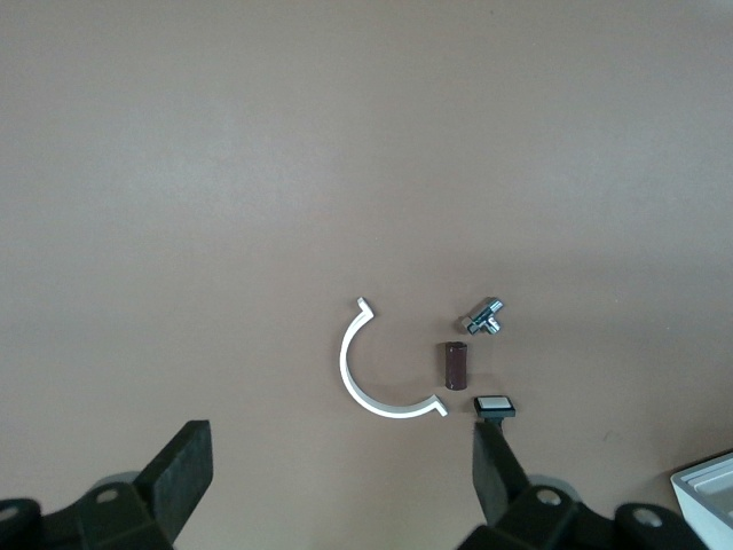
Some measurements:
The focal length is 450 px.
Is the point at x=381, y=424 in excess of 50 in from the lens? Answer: No
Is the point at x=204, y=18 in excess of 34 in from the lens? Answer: No
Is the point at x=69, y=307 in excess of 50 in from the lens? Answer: No
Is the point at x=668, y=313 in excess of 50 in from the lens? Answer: No
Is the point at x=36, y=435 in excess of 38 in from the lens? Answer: No
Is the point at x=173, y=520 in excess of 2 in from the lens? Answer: Yes
